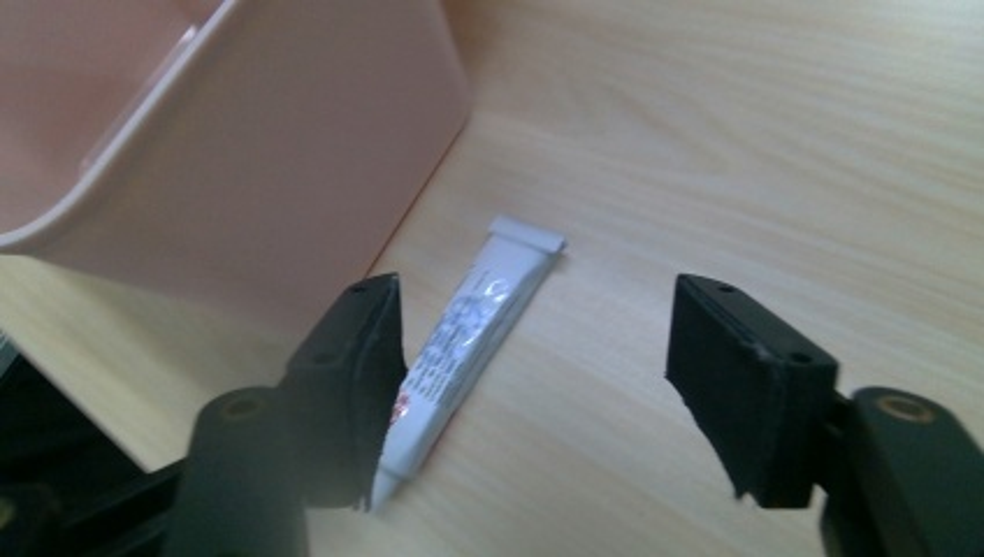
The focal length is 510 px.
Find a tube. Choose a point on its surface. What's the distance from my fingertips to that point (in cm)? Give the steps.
Where the fingertips would meet: at (531, 307), depth ≈ 11.2 cm
Tube: at (465, 337), depth ≈ 20.0 cm
Forward = object depth - fingertip depth = 20.0 - 11.2 = 8.8 cm
Right of the fingertips ≈ -1.9 cm
Down from the fingertips ≈ 1.7 cm
Distance = √(forward² + right² + down²) = √(8.8² + (-1.9)² + 1.7²) = 9.2 cm
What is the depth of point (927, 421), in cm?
6.3
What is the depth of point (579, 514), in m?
0.184
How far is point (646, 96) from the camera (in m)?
0.230
